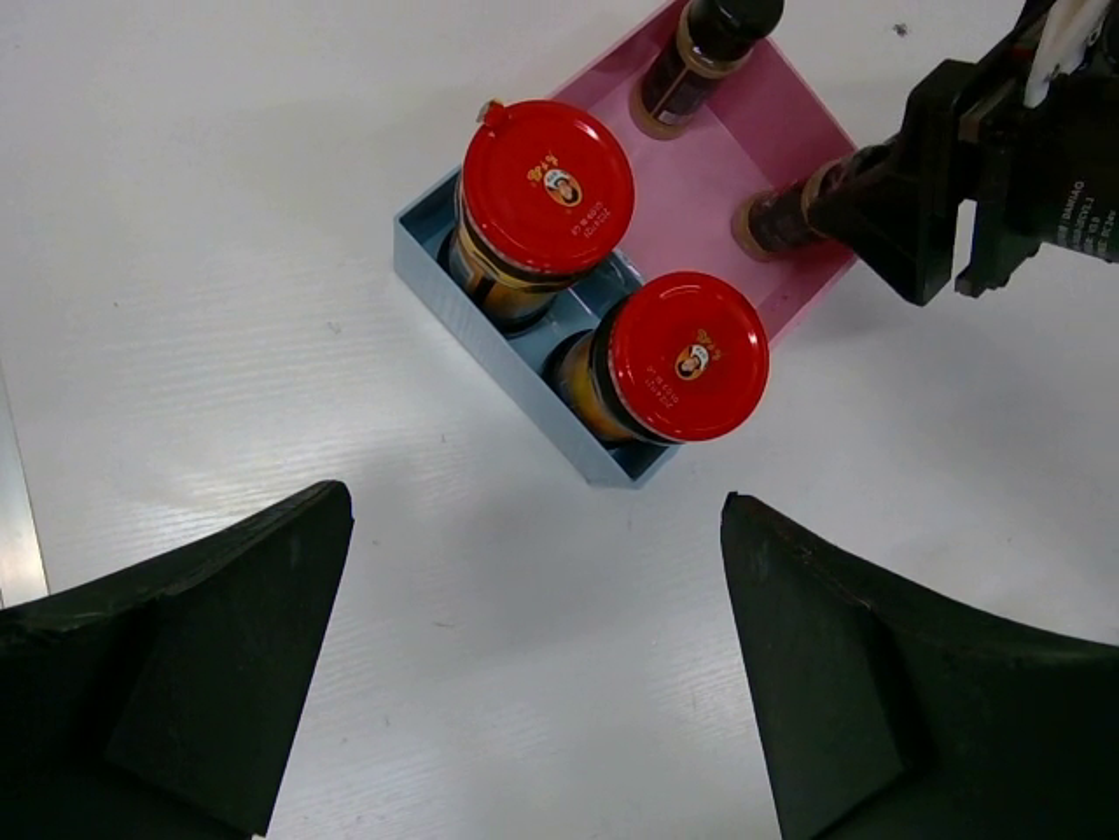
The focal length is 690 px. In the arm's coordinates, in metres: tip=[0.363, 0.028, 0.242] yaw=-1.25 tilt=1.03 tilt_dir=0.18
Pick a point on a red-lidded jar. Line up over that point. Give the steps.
Red-lidded jar: at (546, 184)
Spot straight below the gripper: (447, 511)
Offset right in the picture ≈ 0.020 m
Offset up in the picture ≈ 0.118 m
Picture right, in the arm's axes = (cos(yaw), sin(yaw)) = (cos(-1.25), sin(-1.25)) = (0.315, -0.949)
Picture up, in the arm's axes = (-sin(yaw), cos(yaw)) = (0.949, 0.315)
Move = offset right · picture right + offset up · picture up = 0.020 · (0.315, -0.949) + 0.118 · (0.949, 0.315) = (0.118, 0.018) m
Target = tip + move = (0.363, 0.028) + (0.118, 0.018) = (0.481, 0.046) m
Distance to move = √(0.118² + 0.018²) = 0.119 m
Lined up before moving (within 0.02 m)? 0.119 ≥ 0.02, so no
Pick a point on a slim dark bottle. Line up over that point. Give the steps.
Slim dark bottle: at (717, 30)
Spot straight below the gripper: (447, 511)
Offset right in the picture ≈ 0.110 m
Offset up in the picture ≈ 0.225 m
Picture right, in the arm's axes = (cos(yaw), sin(yaw)) = (cos(-1.25), sin(-1.25)) = (0.315, -0.949)
Picture up, in the arm's axes = (-sin(yaw), cos(yaw)) = (0.949, 0.315)
Move = offset right · picture right + offset up · picture up = 0.110 · (0.315, -0.949) + 0.225 · (0.949, 0.315) = (0.248, -0.034) m
Target = tip + move = (0.363, 0.028) + (0.248, -0.034) = (0.611, -0.006) m
Distance to move = √(0.248² + (-0.034)²) = 0.250 m
Lined up before moving (within 0.02 m)? 0.250 ≥ 0.02, so no
